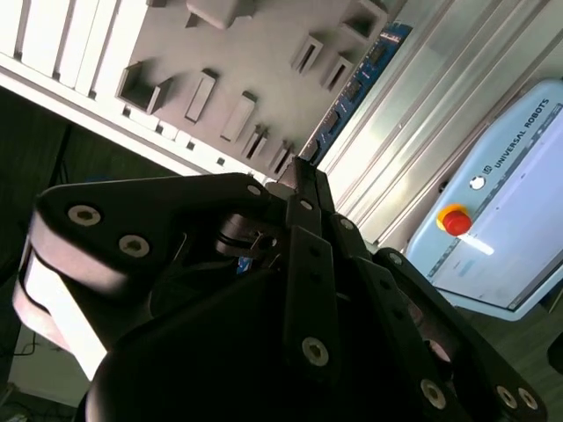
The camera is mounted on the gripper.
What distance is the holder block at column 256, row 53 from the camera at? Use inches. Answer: 14.0 inches.
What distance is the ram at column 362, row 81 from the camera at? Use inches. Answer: 6.6 inches.
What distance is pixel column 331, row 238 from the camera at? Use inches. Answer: 4.8 inches.
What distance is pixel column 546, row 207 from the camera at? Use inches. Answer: 16.4 inches.
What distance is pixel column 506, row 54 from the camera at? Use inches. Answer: 14.2 inches.
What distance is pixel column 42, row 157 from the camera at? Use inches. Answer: 51.9 inches.
